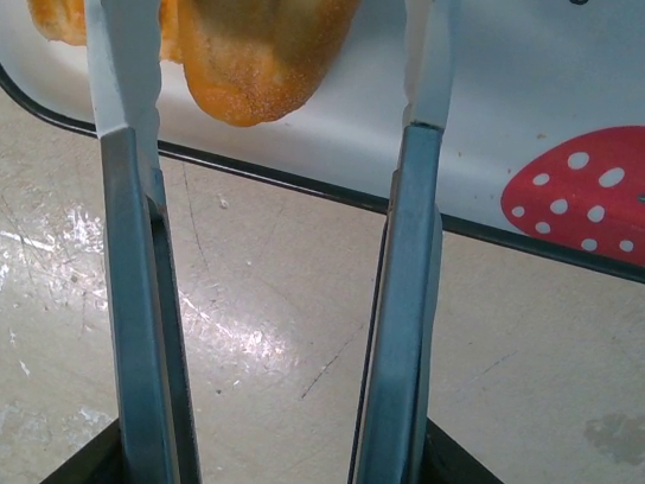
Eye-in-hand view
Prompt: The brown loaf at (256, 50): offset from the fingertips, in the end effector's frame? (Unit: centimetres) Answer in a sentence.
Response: You'd move 0.6 centimetres to the left, 6.7 centimetres up and 9.5 centimetres forward.

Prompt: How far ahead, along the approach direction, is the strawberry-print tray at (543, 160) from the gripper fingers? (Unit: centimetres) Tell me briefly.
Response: 12.6 centimetres more.

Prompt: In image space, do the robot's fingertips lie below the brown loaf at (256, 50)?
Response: Yes.

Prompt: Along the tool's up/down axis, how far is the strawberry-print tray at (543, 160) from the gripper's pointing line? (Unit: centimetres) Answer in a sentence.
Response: Move 2.4 centimetres up.

